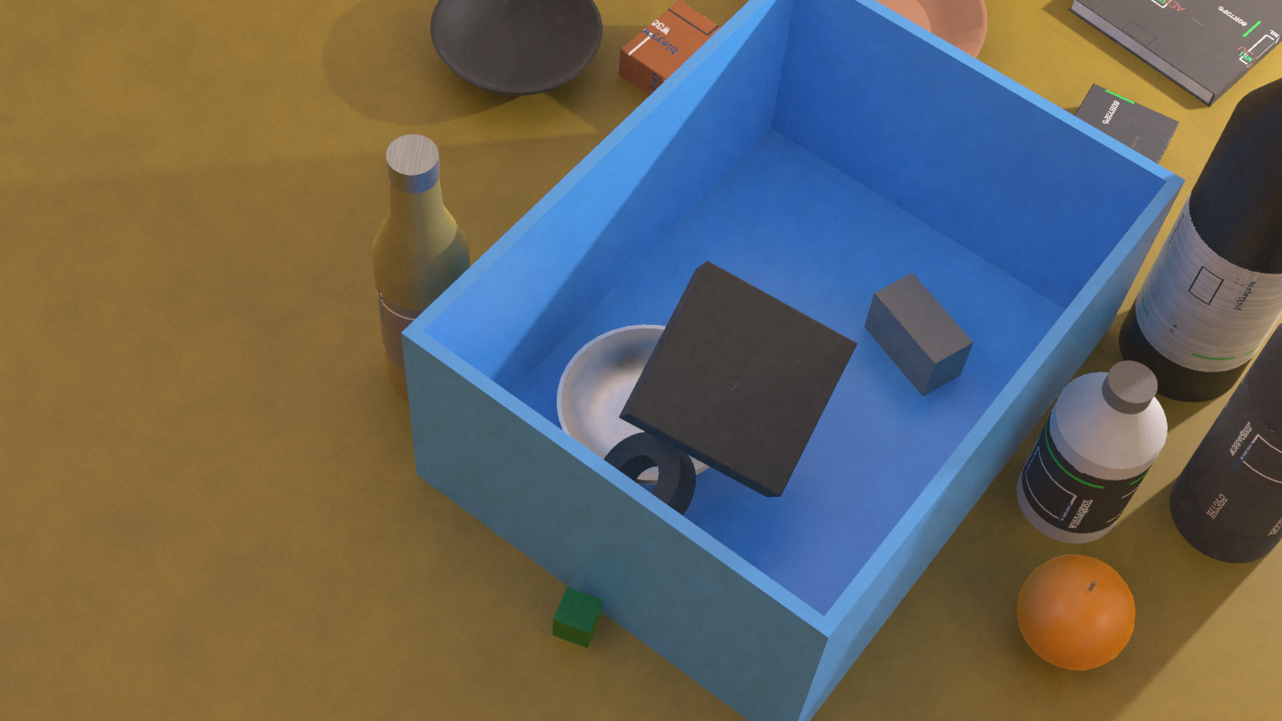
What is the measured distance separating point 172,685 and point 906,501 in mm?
481

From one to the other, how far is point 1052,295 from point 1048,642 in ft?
0.943

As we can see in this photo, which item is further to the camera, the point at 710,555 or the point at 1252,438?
the point at 1252,438

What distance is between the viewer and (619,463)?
1.103 metres

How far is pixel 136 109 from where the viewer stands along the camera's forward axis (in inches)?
51.27

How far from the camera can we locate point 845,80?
1.232 m

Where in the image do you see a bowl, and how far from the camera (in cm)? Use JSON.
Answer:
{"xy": [516, 42], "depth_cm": 135.3}

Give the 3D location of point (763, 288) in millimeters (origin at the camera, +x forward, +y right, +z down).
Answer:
(1243, 87, -51)

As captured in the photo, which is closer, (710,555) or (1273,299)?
(710,555)

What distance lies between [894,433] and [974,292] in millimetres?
136

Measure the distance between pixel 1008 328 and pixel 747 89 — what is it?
250mm

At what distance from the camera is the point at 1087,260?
3.929 feet

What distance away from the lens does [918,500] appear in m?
0.968

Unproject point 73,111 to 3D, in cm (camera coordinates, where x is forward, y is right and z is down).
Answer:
(129.8, -42.1, -18.5)

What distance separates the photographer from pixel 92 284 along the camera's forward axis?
1217 mm

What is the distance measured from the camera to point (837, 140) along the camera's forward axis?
128.3 centimetres

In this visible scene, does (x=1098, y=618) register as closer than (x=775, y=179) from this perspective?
Yes

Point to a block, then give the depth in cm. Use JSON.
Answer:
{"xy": [918, 334], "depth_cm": 117.8}

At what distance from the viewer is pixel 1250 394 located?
103.9 centimetres
